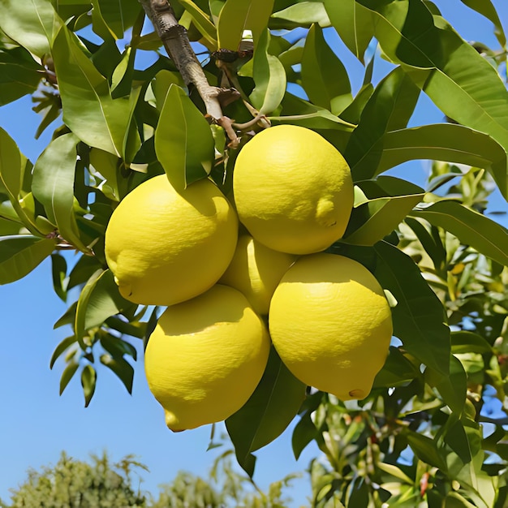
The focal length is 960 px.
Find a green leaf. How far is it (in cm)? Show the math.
Location: (413, 308)
Edge pixels: (382, 242), (444, 373)
Apparent span = sqrt((444 - 382)**2 + (373 - 242)**2) = 145 px
Actual span ~ 9.1 cm
Depth = focal length * actual span / apparent span = 960 * 9.1 / 145 = 60.2 cm
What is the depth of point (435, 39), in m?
0.552
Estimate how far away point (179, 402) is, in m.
0.517
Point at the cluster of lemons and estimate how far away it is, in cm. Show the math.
Location: (249, 279)
Edge pixels: (217, 420), (286, 126)
Apparent span = sqrt((286 - 217)**2 + (420 - 126)**2) = 302 px
Actual span ~ 16.2 cm
Depth = focal length * actual span / apparent span = 960 * 16.2 / 302 = 51.5 cm
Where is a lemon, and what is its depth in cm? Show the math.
Location: (206, 357)
Edge pixels: (170, 428), (238, 292)
Apparent span = sqrt((238 - 170)**2 + (428 - 292)**2) = 152 px
Actual span ~ 8.2 cm
Depth = focal length * actual span / apparent span = 960 * 8.2 / 152 = 51.8 cm
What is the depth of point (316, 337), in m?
0.507
